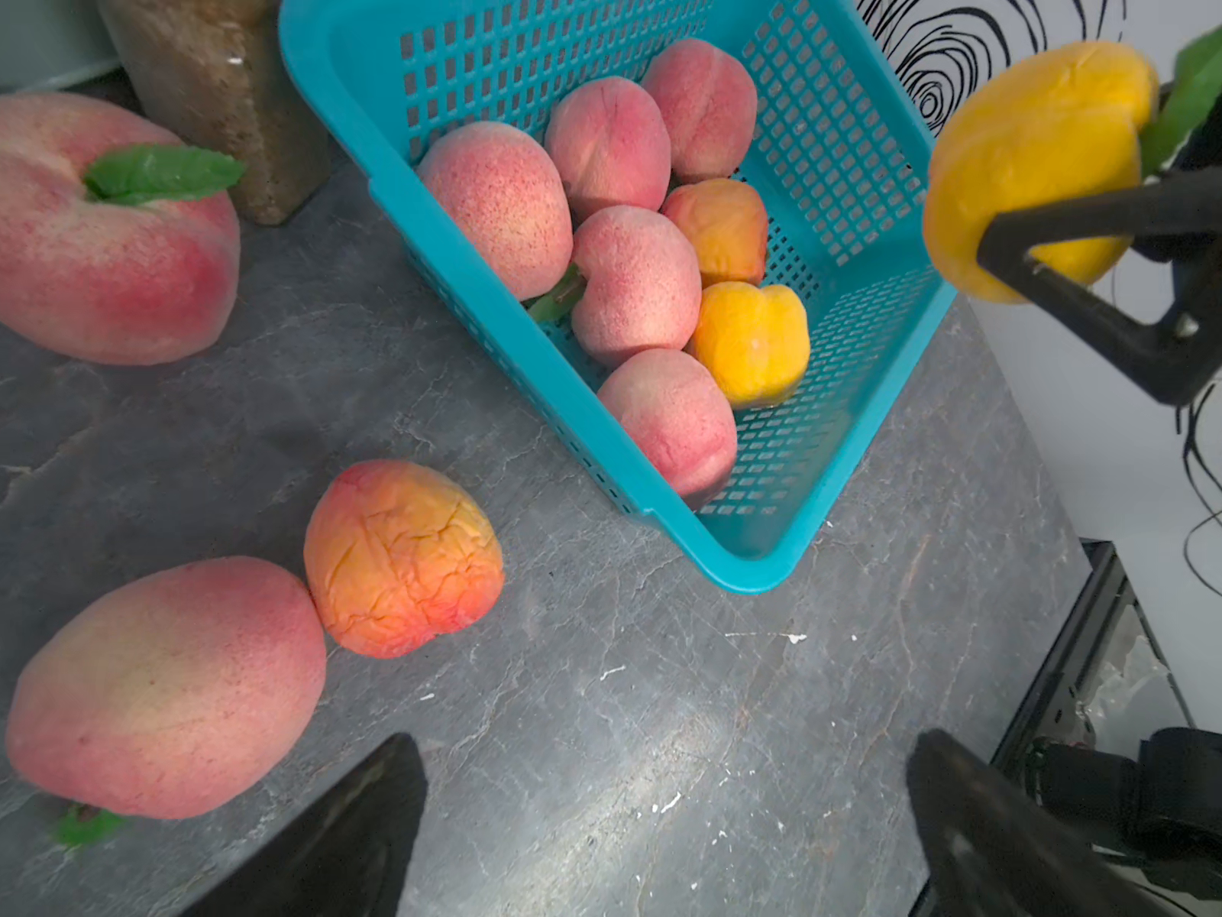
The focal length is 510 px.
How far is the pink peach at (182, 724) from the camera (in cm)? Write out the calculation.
Physical size: about 6.9 cm
Edge pixels: (115, 590), (222, 804)
Size in pixels = sqrt((222 - 115)^2 + (804 - 590)^2) = 239 px
Distance from the camera = focal length * physical size / size in pixels = 510 * 6.9 / 239 = 14.7 cm
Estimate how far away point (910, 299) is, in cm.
33.7
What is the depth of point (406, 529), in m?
0.186
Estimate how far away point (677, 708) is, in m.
0.292
